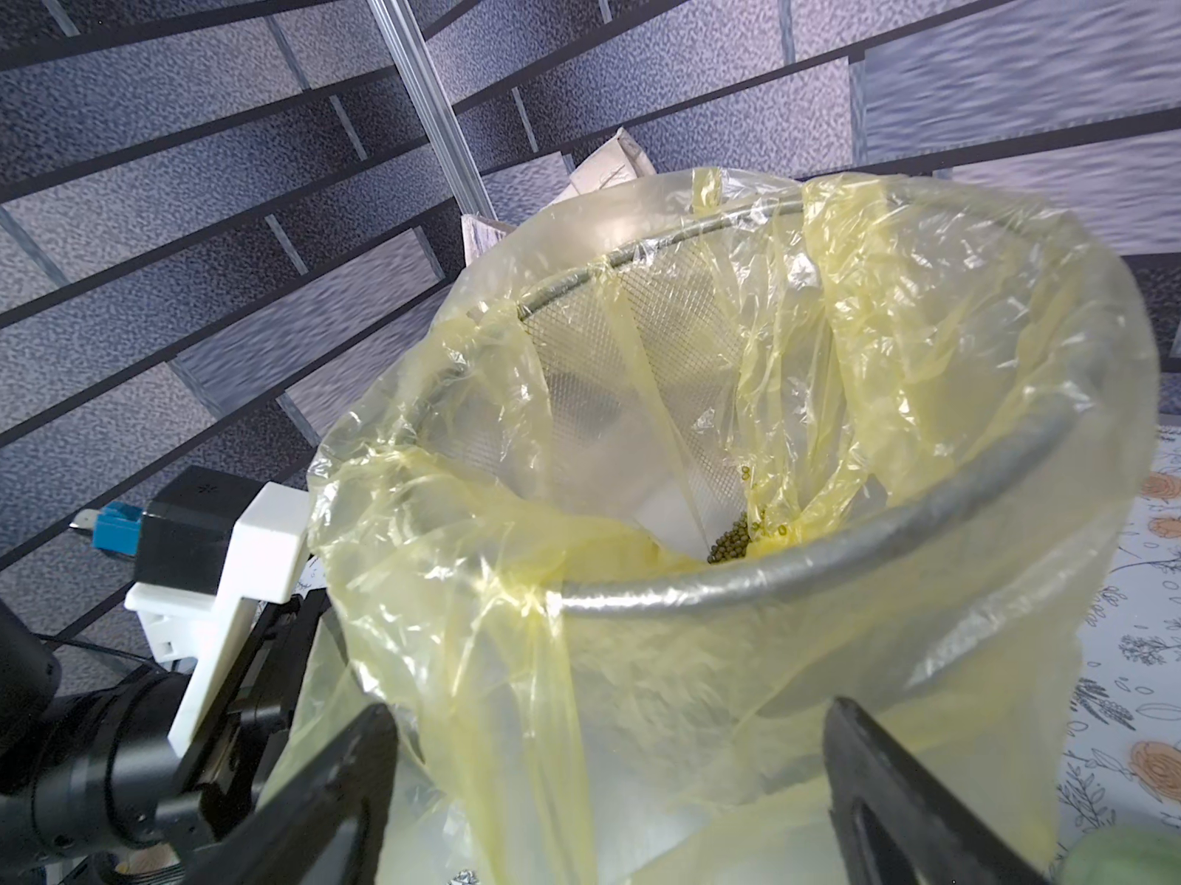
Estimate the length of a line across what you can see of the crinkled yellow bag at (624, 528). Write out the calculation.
Physical size ≈ 20.2 cm
Opposite edges: (313, 518), (1114, 546)
Apparent size = sqrt((1114 - 313)^2 + (546 - 518)^2) = 801 px
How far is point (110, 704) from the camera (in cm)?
19.7
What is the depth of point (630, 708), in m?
0.117
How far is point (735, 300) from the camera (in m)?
0.281
